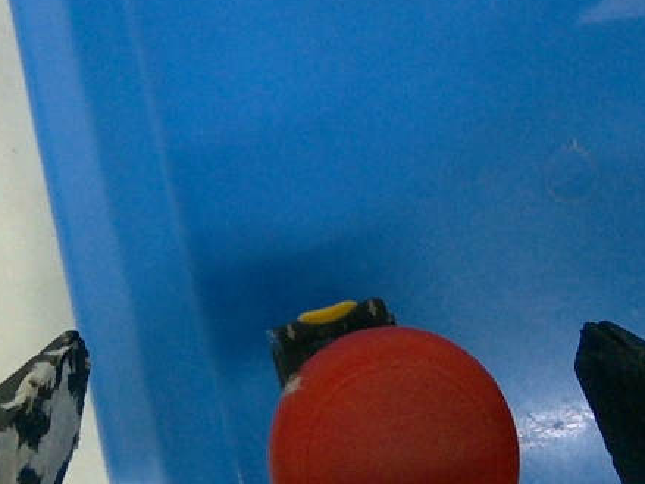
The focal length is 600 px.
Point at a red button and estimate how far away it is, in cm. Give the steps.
Location: (395, 443)
Edges: (271, 440), (516, 440)
Span in pixels = 516 − 271 = 245 px
Physical span ≈ 3.5 cm
Distance = focal length × physical span ÷ span in pixels = 600 × 3.5 ÷ 245 = 8.6 cm
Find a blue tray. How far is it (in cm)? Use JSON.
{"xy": [329, 75], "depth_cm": 16.6}
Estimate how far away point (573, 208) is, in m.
0.163
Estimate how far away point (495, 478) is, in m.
0.084
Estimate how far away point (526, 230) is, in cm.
16.3
